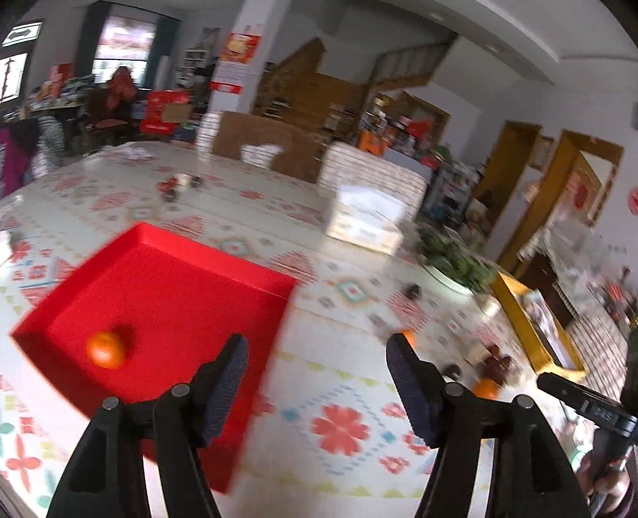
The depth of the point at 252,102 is 233.5 cm.
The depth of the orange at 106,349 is 14.4 cm.
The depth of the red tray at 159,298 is 23.5 cm.
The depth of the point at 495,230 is 269.6 cm.
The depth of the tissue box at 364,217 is 45.6 cm.
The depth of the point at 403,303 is 37.6 cm.
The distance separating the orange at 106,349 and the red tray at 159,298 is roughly 9.6 cm.
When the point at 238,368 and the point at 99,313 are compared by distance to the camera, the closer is the point at 238,368.
